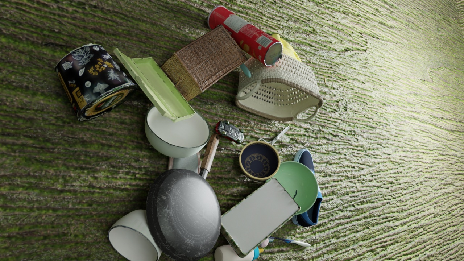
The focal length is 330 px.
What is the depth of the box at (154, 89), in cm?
74.1
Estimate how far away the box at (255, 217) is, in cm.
85.4
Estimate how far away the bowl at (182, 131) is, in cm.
77.3
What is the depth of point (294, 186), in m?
0.92
